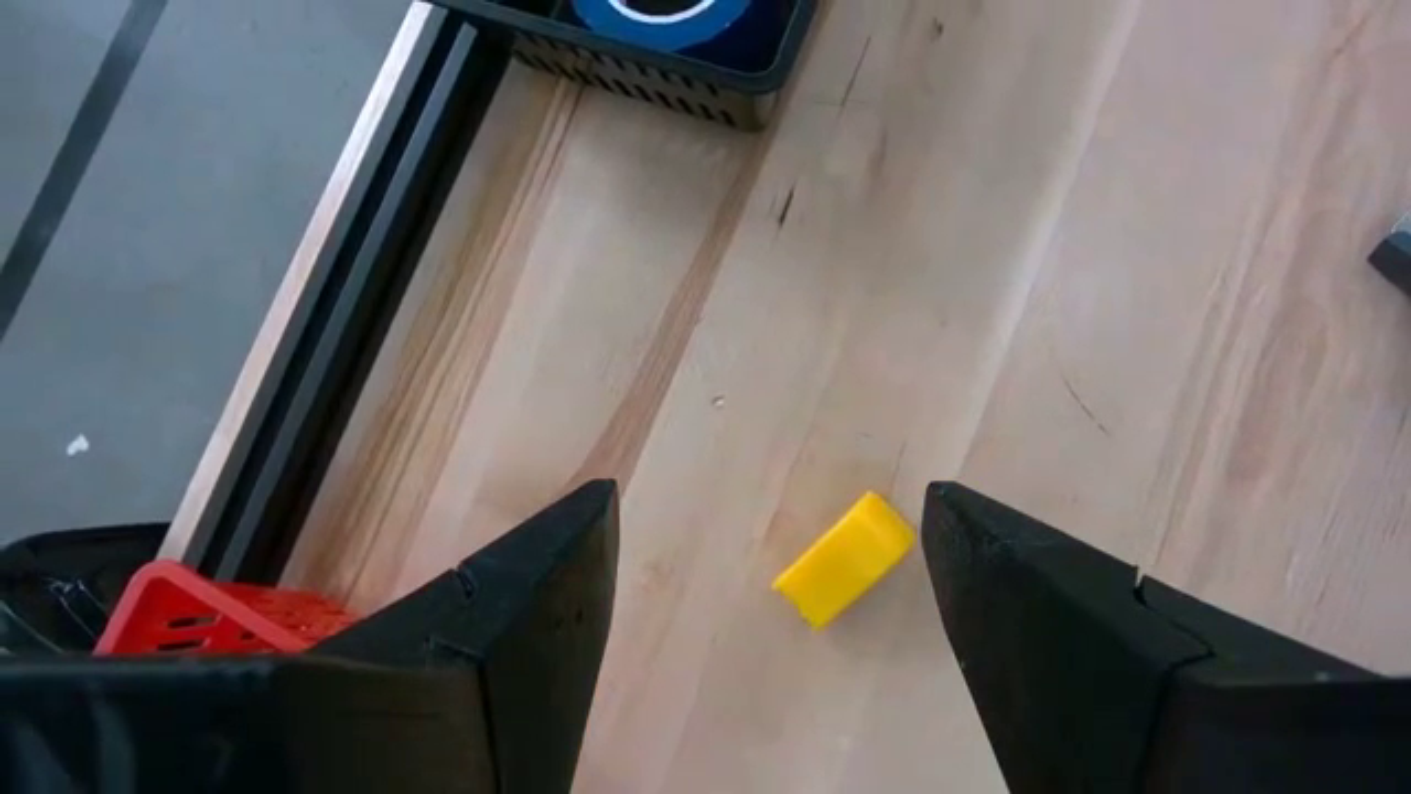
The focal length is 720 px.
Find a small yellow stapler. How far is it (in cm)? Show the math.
Pixel: (843, 559)
Opposite edges: (796, 609), (896, 513)
Apparent size = √((896 − 796)² + (609 − 513)²) = 139 px
Actual size ≈ 3.7 cm
Distance from the camera = focal length × actual size / apparent size = 720 × 3.7 / 139 = 19.2 cm
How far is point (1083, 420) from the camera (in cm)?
20.1
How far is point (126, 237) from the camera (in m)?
1.27
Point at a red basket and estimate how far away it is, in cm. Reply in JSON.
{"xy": [197, 605], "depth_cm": 18.2}
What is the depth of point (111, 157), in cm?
129.6
